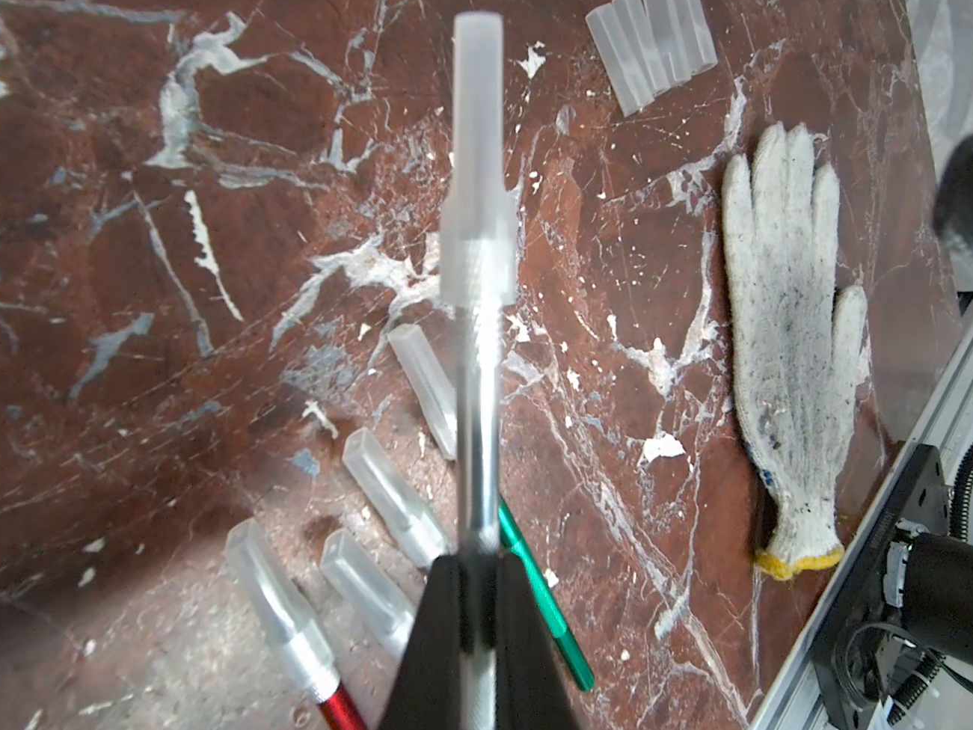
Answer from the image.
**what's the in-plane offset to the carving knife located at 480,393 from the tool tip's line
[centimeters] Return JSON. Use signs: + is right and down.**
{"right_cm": 0, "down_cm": -4}

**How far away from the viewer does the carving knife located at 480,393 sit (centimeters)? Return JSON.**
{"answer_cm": 8}

